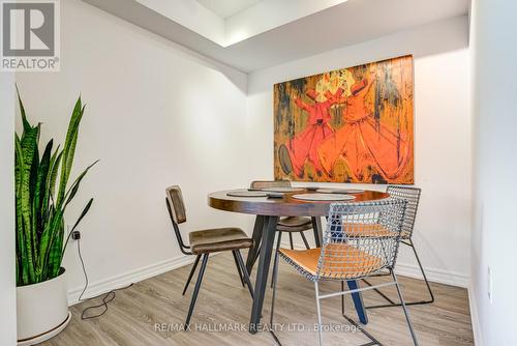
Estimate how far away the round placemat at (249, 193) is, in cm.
199.6
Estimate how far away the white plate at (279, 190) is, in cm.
230.1
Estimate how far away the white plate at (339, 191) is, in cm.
216.8
